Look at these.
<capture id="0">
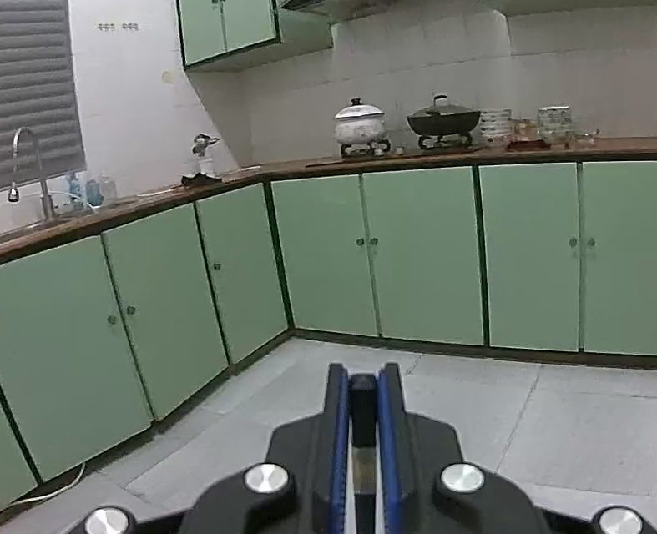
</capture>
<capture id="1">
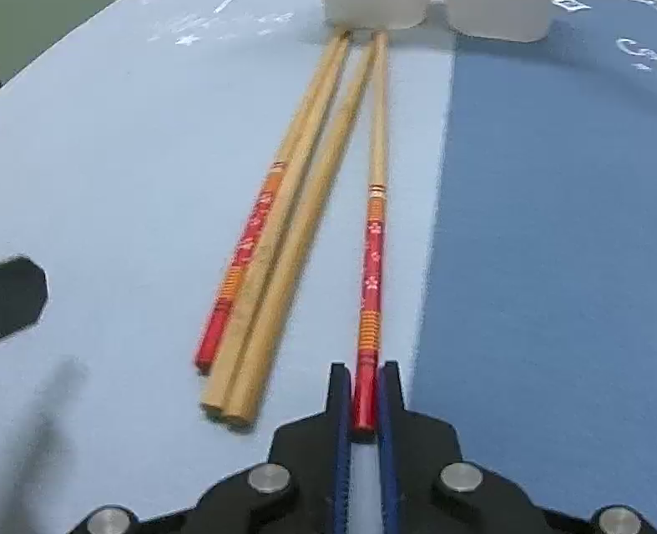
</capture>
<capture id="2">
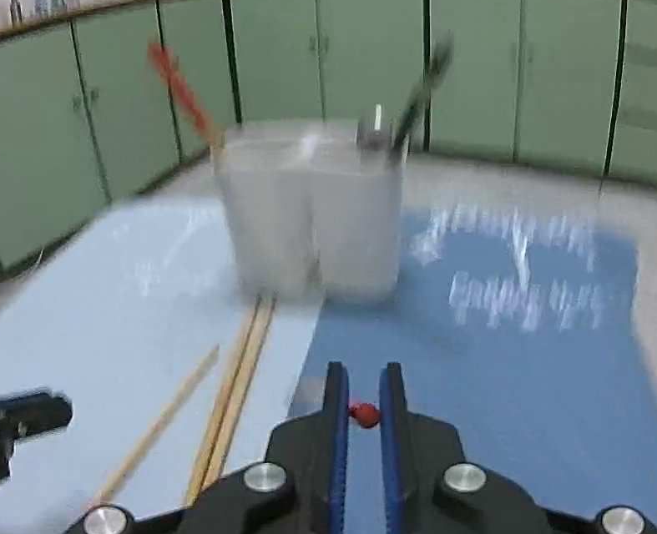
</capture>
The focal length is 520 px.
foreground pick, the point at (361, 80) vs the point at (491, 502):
the point at (491, 502)
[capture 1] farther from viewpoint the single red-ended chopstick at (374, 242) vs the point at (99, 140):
the point at (99, 140)
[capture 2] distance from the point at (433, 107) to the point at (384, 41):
0.3 m
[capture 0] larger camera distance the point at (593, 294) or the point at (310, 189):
the point at (310, 189)
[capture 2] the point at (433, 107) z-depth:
1.9 m
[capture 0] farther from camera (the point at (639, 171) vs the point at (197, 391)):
the point at (197, 391)
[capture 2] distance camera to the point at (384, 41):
1.9 m
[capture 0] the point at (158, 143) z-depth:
2.4 m
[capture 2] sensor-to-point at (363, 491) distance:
0.3 m
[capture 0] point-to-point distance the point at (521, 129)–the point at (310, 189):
0.9 m
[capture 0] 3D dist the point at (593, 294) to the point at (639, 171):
0.5 m
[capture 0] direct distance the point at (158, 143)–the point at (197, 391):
1.2 m
